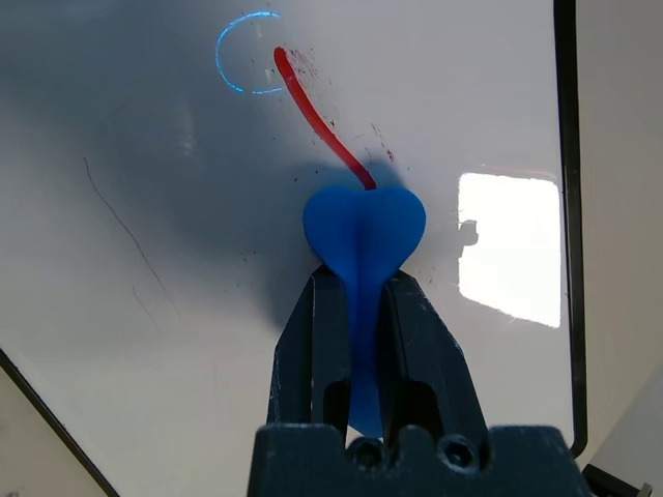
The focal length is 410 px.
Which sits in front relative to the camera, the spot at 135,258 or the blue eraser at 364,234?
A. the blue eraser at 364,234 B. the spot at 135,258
A
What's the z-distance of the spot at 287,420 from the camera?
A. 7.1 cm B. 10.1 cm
A
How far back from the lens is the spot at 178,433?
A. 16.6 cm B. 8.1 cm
A
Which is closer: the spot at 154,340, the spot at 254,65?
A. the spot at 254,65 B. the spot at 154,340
A
